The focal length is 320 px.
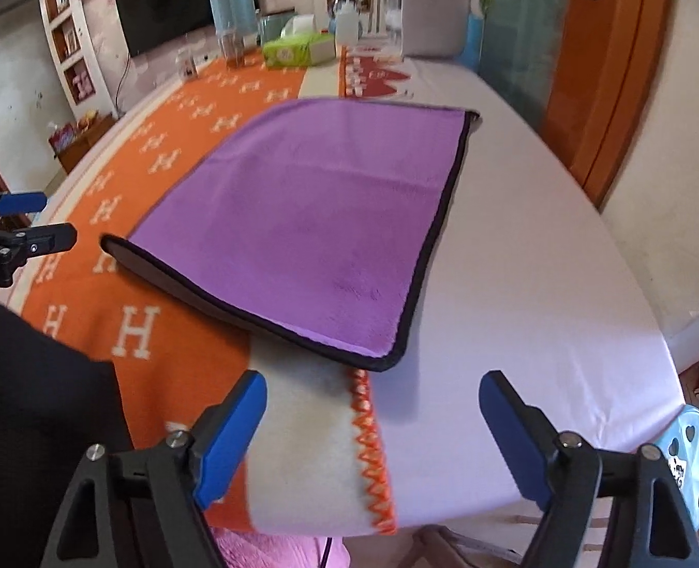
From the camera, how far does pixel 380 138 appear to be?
12.60 inches

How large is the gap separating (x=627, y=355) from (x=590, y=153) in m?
0.22

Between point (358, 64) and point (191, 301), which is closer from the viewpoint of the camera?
point (191, 301)

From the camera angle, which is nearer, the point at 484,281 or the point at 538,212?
the point at 484,281

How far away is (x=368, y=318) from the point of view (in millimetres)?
193

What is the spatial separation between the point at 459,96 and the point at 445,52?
264 millimetres

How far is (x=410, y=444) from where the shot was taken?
0.15m

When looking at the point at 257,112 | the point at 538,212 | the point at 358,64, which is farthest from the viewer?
the point at 358,64

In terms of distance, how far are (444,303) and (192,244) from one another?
0.21m

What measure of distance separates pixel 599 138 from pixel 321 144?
303mm

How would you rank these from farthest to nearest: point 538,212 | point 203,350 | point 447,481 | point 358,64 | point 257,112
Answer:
1. point 358,64
2. point 257,112
3. point 538,212
4. point 203,350
5. point 447,481

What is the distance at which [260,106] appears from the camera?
1.416ft

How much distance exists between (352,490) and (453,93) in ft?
1.72

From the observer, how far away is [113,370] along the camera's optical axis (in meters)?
0.15

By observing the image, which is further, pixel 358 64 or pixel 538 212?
pixel 358 64

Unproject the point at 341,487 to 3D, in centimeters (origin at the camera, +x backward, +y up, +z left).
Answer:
(-14.0, -10.5, 0.6)

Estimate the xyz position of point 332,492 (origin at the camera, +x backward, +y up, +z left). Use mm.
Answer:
(-139, -108, 10)

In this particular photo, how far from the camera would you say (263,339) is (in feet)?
0.64

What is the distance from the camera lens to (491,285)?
0.675ft

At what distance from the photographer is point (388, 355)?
6.60 inches

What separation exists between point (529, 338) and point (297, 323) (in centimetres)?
15.0

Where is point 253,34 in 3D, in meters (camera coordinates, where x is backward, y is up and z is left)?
(-0.706, 0.751, 0.307)

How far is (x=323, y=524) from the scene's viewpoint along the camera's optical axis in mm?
130
